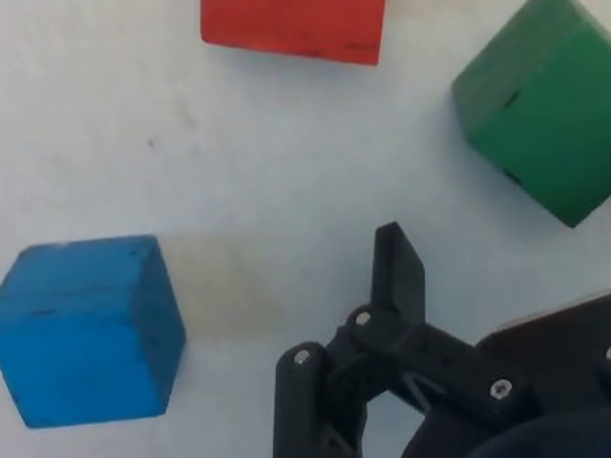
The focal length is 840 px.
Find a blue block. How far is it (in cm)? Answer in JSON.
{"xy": [83, 323], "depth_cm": 28.2}
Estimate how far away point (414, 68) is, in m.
0.29
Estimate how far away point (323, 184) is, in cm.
31.5
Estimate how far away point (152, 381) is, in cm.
29.9
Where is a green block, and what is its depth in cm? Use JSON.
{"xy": [555, 102], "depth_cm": 25.2}
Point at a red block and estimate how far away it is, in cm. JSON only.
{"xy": [301, 3], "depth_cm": 23.0}
